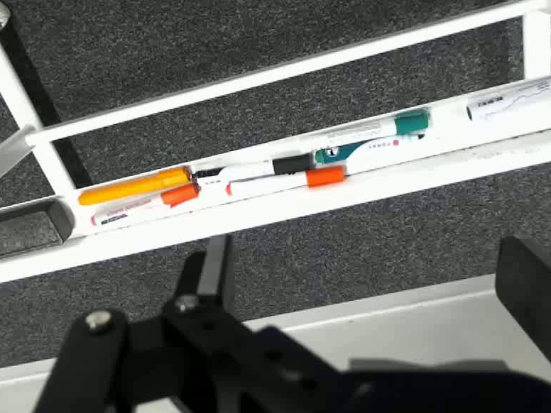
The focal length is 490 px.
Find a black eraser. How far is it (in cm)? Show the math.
Location: (27, 228)
Opposite edges: (11, 209), (21, 253)
Span in pixels = sqrt((21 - 11)^2 + (253 - 209)^2) = 45 px
Real span ≈ 5.7 cm
Distance = focal length * real span / span in pixels = 490 * 5.7 / 45 = 62.1 cm
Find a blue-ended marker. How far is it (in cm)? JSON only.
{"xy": [500, 102], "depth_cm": 57.7}
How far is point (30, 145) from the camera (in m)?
1.244
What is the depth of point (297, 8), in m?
1.215
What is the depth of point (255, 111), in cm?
134.6
